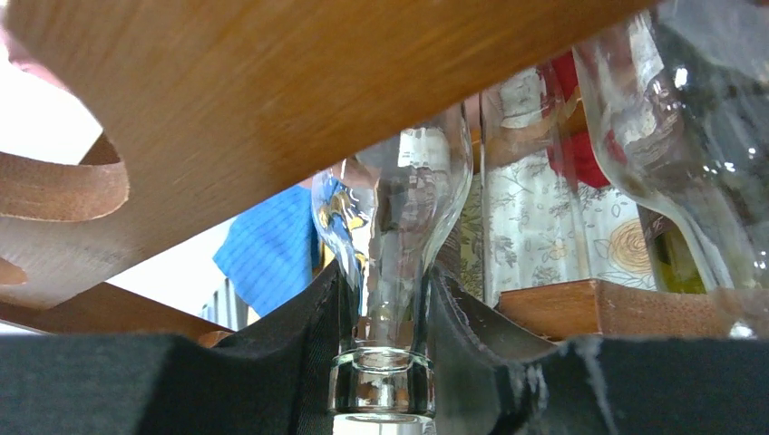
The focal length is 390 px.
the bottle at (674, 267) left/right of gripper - right
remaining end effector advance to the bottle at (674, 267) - 12 millimetres
